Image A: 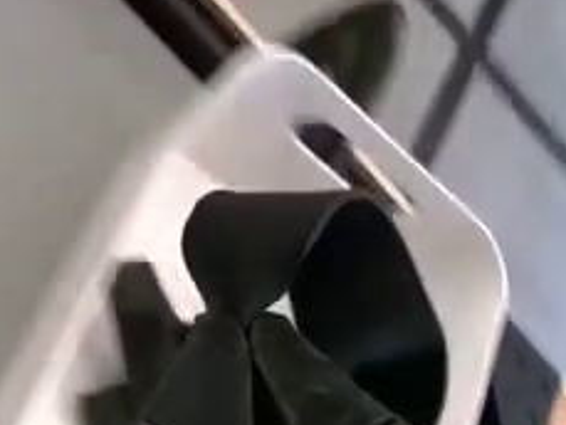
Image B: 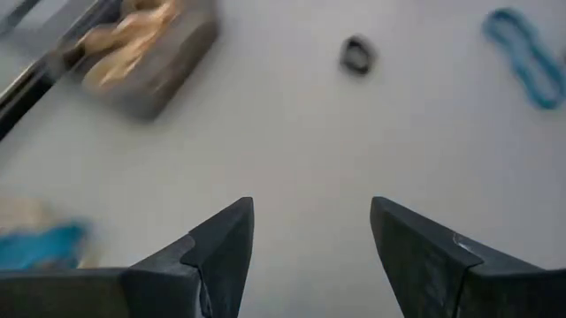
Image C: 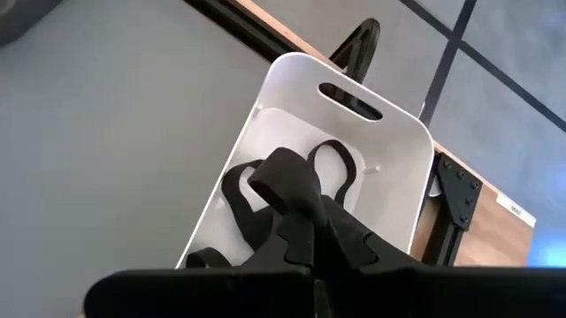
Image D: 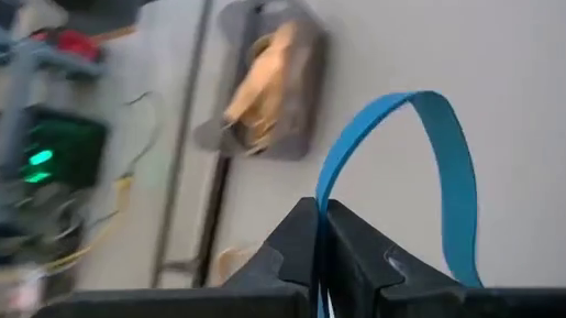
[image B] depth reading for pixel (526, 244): 29 cm
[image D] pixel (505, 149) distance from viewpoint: 32 cm
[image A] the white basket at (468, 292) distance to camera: 32 cm
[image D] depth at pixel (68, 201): 275 cm
